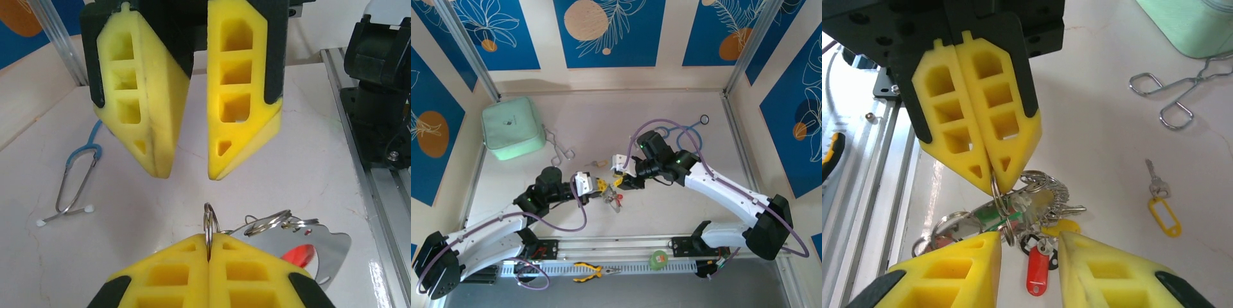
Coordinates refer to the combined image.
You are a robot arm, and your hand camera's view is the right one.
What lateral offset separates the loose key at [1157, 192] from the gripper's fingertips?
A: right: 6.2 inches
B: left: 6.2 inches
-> A
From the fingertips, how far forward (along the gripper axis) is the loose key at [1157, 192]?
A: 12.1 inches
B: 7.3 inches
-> B
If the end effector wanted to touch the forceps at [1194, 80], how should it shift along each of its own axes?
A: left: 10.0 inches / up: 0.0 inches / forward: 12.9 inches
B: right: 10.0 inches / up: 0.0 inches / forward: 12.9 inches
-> B
